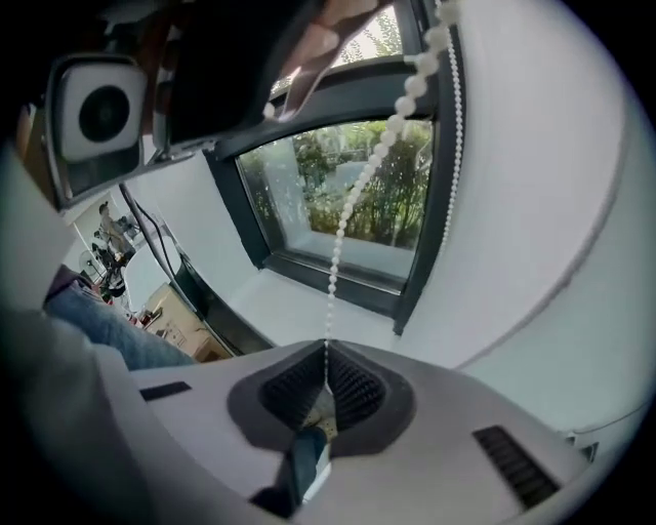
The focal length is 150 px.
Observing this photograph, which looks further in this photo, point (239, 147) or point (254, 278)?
point (254, 278)

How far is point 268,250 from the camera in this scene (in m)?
0.868

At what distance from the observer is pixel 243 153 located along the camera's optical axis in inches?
18.87

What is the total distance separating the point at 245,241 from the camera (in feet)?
2.393

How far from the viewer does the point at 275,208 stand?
0.789m

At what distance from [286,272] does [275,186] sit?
0.438m

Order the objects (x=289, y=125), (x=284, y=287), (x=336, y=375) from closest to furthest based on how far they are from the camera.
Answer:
(x=336, y=375), (x=289, y=125), (x=284, y=287)

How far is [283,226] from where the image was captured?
0.879 m

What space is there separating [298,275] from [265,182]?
499 millimetres

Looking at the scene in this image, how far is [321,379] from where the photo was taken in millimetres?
95

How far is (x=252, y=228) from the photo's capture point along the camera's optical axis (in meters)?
0.740

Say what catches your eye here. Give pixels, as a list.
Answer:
- bead chain (362, 179)

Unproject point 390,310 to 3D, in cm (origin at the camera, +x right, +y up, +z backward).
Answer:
(22.1, -17.4, -54.3)

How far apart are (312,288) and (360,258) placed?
261 millimetres

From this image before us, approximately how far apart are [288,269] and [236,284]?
0.297m

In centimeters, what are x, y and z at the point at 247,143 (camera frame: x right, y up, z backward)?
(-25.2, 36.6, -36.5)

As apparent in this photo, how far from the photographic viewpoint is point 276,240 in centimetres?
87.5

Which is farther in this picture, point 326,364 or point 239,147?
point 239,147
